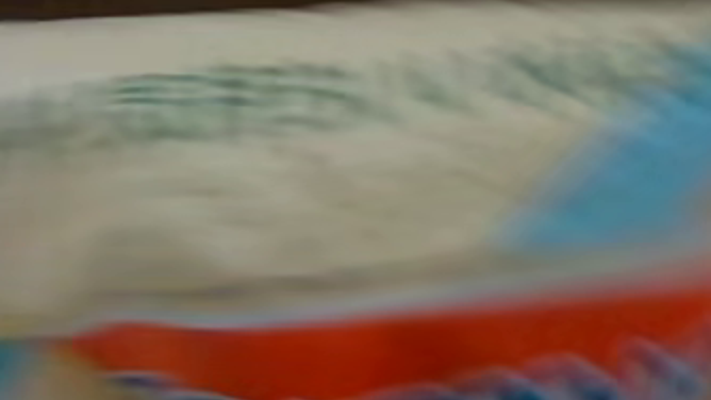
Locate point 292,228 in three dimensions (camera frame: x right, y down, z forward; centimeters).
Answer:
(-0.8, 0.4, 9.4)

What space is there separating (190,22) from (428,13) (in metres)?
0.029

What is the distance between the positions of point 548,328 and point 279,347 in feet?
0.121

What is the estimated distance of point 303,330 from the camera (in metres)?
0.097

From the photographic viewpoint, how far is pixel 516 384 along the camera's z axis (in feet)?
0.308

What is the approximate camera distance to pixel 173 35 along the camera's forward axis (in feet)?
0.297

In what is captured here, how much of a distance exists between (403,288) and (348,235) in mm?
10

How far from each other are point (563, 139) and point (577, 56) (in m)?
0.011

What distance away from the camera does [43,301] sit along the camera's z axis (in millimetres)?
97

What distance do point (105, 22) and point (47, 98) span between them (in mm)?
12

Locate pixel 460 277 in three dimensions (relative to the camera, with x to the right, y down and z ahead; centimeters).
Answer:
(1.5, 1.1, 9.4)

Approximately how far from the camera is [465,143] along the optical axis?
90 mm

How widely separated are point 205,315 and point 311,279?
0.049 feet

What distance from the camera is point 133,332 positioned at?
0.098 m

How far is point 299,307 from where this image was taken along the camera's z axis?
0.317 ft

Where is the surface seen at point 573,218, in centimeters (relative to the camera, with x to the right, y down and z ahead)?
(3.0, 0.2, 9.2)

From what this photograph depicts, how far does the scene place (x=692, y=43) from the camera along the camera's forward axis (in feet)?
0.288

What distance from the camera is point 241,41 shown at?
9.0cm
